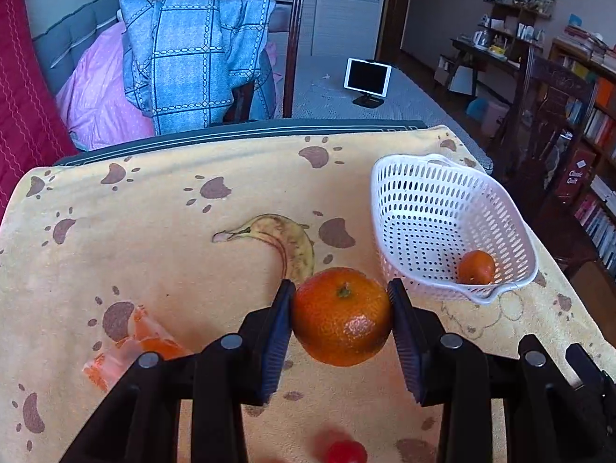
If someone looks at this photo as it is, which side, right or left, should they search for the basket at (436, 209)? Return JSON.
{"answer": "right"}
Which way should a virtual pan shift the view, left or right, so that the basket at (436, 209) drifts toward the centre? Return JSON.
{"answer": "right"}
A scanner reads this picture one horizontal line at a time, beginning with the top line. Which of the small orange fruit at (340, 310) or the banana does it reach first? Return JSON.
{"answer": "the banana"}
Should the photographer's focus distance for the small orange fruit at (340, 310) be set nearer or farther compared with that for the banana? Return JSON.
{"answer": "nearer"}
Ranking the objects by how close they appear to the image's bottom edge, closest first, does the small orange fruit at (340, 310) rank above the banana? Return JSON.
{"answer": "yes"}
